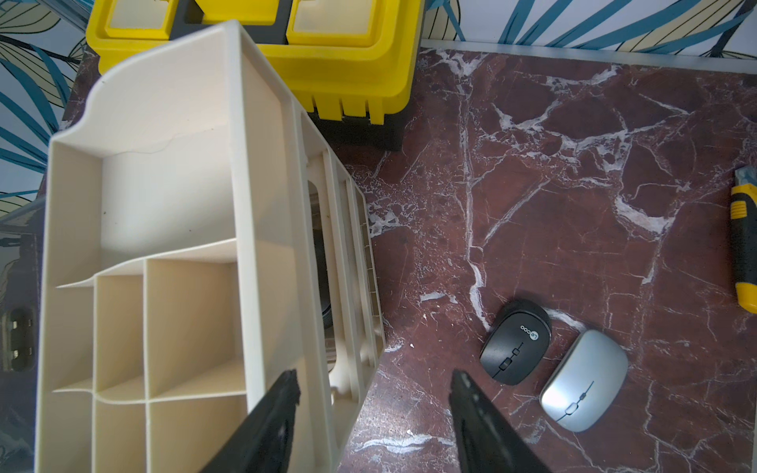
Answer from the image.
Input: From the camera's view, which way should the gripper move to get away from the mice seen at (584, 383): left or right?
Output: left
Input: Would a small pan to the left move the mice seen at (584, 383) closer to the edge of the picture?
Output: yes
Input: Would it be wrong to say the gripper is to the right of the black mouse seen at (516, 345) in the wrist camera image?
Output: yes
